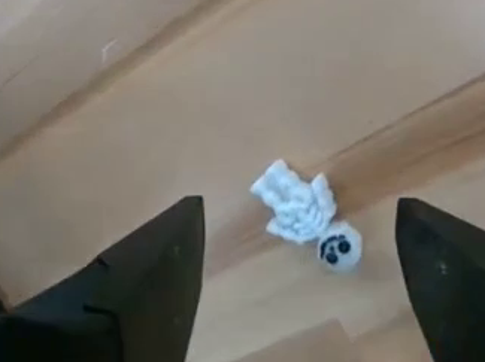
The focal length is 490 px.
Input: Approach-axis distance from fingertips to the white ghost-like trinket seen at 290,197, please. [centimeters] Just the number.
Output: 3.0
